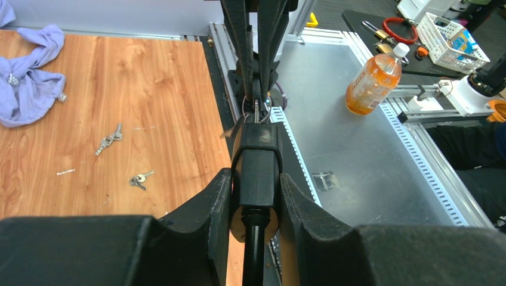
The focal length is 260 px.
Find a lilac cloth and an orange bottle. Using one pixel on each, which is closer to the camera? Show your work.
Lilac cloth: pixel (32, 86), depth: about 49.0 cm
Orange bottle: pixel (376, 80), depth: about 62.8 cm
Depths: 49.0 < 62.8
Closer: lilac cloth
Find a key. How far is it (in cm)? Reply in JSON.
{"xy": [141, 177], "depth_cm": 46.9}
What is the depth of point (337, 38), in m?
0.950
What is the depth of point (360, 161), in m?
0.643
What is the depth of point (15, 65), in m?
0.494
